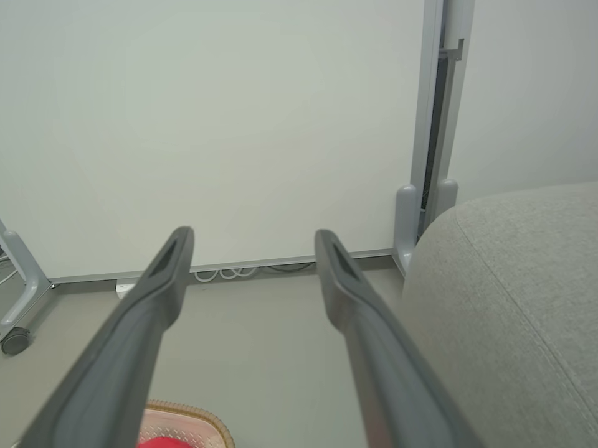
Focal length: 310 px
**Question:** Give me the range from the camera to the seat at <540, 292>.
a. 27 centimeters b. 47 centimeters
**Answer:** a.

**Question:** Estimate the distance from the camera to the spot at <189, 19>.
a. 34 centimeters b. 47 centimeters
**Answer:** b.

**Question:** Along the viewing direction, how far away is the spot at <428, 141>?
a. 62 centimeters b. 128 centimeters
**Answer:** a.

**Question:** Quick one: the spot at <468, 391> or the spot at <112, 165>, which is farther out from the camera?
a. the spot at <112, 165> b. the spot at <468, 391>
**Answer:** a.

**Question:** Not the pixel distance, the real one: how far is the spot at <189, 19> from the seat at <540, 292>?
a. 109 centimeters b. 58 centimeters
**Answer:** b.

